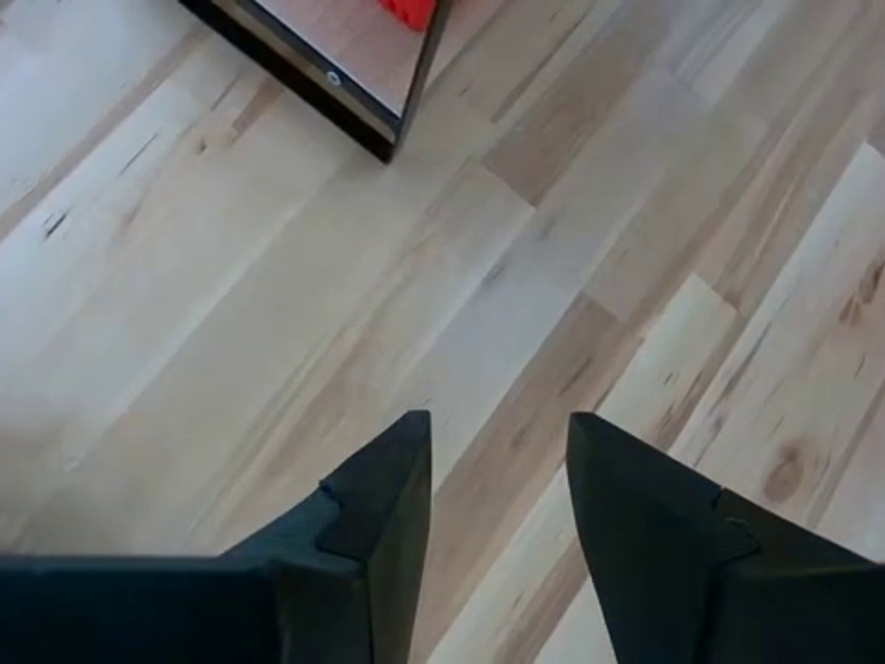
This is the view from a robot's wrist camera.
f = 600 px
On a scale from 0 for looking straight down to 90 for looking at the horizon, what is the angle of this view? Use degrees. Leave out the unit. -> 12
